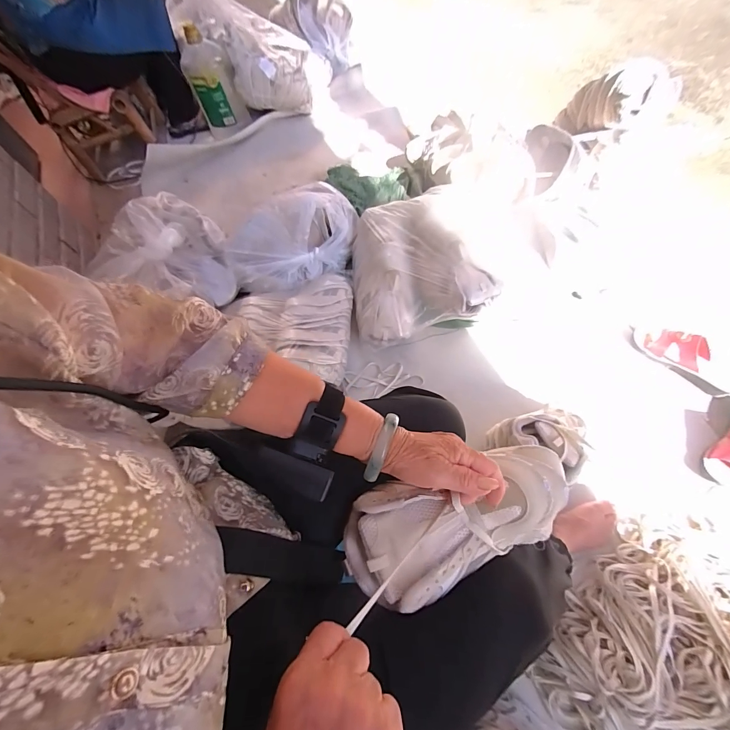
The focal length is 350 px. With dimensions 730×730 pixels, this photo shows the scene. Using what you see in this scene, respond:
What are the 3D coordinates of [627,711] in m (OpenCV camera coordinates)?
(0.389, 0.514, 0.493)

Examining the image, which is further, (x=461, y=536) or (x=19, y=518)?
(x=461, y=536)

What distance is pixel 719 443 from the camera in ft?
2.40

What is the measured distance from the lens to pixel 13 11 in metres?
1.09

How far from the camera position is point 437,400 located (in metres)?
0.45

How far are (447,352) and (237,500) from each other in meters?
0.70

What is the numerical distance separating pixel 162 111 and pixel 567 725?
2.30m

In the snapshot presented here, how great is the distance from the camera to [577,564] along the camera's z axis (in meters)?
0.67

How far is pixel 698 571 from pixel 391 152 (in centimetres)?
148.4

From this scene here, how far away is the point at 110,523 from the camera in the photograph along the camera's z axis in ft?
0.52

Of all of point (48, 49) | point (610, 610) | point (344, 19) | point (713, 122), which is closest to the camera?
point (610, 610)

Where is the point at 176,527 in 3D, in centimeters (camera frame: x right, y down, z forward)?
(-10.5, 9.2, 19.4)

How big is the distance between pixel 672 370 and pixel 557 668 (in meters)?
0.70

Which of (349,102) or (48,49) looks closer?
(48,49)

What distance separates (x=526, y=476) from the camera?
0.35 meters

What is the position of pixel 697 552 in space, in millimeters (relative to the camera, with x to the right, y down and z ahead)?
(626, 355, 634)

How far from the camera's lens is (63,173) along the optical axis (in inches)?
74.38

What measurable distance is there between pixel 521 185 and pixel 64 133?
1.52 m

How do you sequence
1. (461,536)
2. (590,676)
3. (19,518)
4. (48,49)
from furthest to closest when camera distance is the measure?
(48,49) > (590,676) > (461,536) > (19,518)

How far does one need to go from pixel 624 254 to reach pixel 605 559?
2.432 feet

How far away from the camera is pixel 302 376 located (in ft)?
1.00

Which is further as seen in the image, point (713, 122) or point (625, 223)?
point (713, 122)

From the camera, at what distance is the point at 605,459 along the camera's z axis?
821 mm
